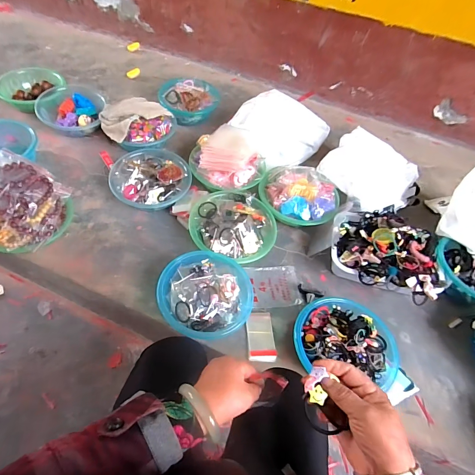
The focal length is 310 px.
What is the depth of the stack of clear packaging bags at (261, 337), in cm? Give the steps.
Opposite edges: (259, 312), (263, 362)
Actual size ≈ 12.2 cm
Apparent size = √((263 − 259)² + (362 − 312)²) = 50 px
Distance from the camera = focal length × actual size ÷ apparent size = 310 × 12.2 ÷ 50 = 75.6 cm
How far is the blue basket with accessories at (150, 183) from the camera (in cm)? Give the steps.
Opposite edges: (107, 179), (192, 179)
Actual size ≈ 25.7 cm
Apparent size = 192 − 107 = 85 px
Distance from the camera = focal length × actual size ÷ apparent size = 310 × 25.7 ÷ 85 = 93.7 cm
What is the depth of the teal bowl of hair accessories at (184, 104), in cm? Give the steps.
Opposite edges: (158, 101), (219, 101)
Actual size ≈ 23.5 cm
Apparent size = 219 − 158 = 61 px
Distance from the camera = focal length × actual size ÷ apparent size = 310 × 23.5 ÷ 61 = 119.4 cm
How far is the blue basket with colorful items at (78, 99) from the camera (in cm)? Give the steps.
Opposite edges: (34, 104), (106, 104)
Actual size ≈ 25.5 cm
Apparent size = 106 − 34 = 72 px
Distance from the camera = focal length × actual size ÷ apparent size = 310 × 25.5 ÷ 72 = 109.8 cm
